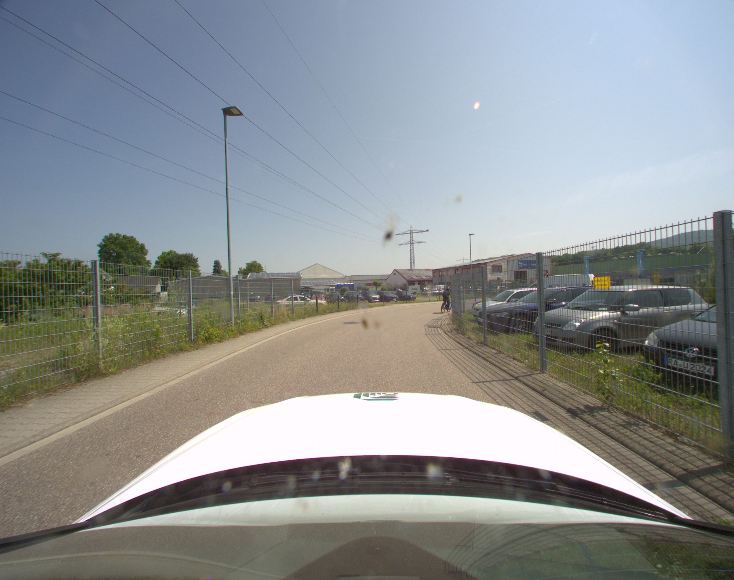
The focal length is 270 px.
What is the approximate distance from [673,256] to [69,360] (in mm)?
97854

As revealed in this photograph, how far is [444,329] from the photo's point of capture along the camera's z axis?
1048 centimetres

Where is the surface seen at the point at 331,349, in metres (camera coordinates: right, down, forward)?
(-1.08, 1.59, 7.24)

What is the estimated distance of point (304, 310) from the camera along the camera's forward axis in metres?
15.6

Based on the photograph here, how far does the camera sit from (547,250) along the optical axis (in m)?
4.50

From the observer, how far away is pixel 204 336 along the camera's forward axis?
26.1ft

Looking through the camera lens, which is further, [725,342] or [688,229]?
[688,229]

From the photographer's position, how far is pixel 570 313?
407 cm

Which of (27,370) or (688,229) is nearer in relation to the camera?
(688,229)

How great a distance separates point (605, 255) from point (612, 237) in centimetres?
22

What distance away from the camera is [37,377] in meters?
4.08

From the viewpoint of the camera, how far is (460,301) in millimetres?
9685

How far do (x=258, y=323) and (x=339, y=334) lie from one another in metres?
3.49

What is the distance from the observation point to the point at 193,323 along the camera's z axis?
7.78m

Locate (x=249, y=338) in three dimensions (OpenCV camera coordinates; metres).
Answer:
(-4.00, 1.60, 8.93)

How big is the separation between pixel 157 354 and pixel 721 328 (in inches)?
348

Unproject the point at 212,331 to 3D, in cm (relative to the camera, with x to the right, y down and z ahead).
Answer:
(-475, 127, 818)

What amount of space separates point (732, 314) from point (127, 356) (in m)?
8.67

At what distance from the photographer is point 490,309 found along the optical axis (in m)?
6.83

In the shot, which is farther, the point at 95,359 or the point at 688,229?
the point at 95,359

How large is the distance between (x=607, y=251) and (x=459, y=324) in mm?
6610

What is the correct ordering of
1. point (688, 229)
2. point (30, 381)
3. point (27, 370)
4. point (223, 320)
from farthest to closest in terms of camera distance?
point (223, 320) > point (27, 370) > point (30, 381) > point (688, 229)

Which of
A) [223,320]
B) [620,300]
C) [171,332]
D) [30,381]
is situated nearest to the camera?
[620,300]
